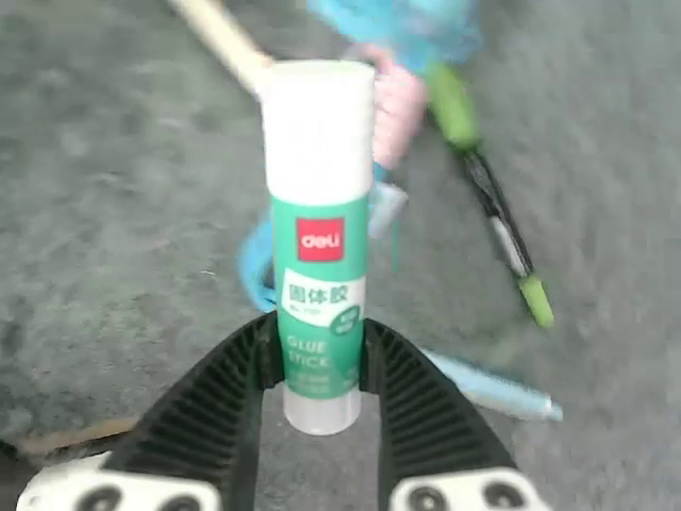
From the lens, the green pen at (483, 193) is about 23.0 centimeters away.
Seen from the camera, the spot at pixel (332, 357) lies at a depth of 11.8 centimeters.
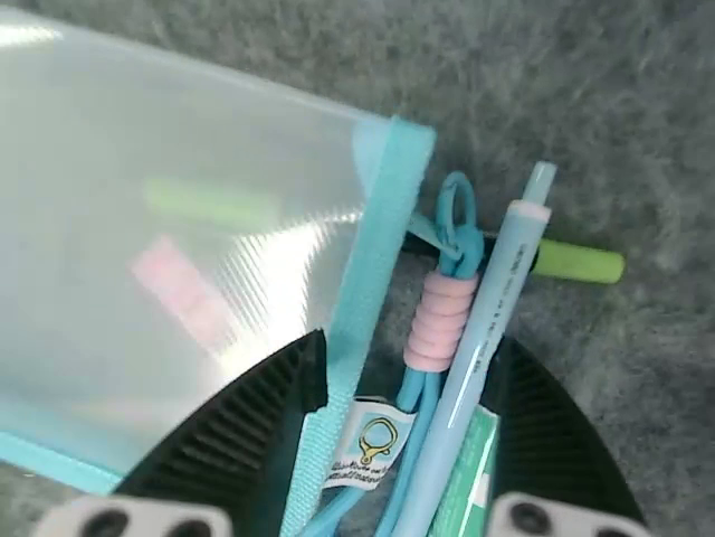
From the lens, the spot at pixel (230, 278) is about 16.5 centimeters away.
Seen from the camera, the green marker at (574, 264) lies at a depth of 15.0 centimeters.
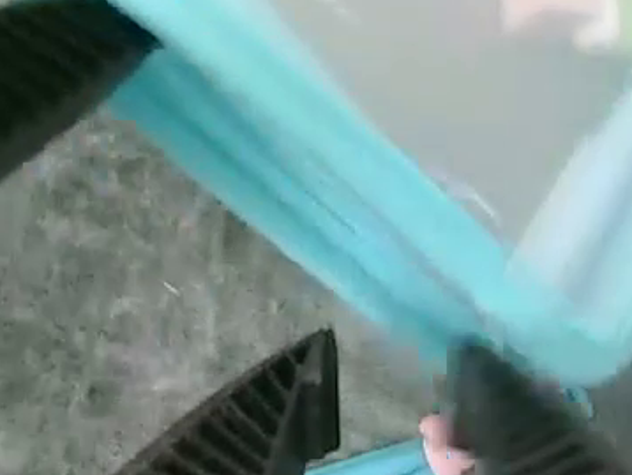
From the lens, the spot at pixel (37, 207) is about 21.0 centimeters away.
Seen from the camera, the spot at pixel (156, 73) lies at a depth of 16.8 centimeters.
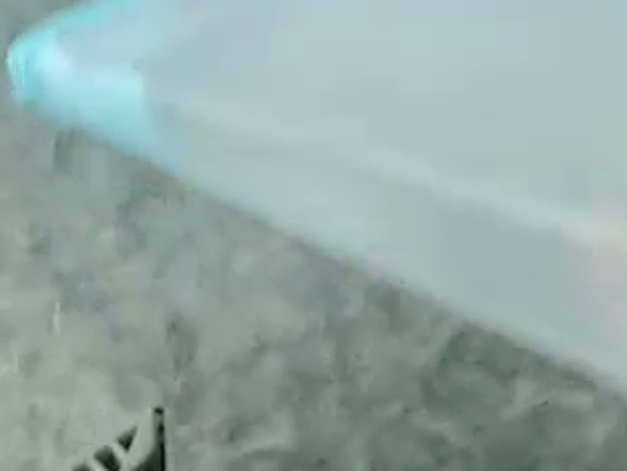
From the lens, the spot at pixel (85, 252) is about 22.8 centimeters away.
Seen from the camera, the spot at pixel (603, 437) lies at a depth of 19.3 centimeters.
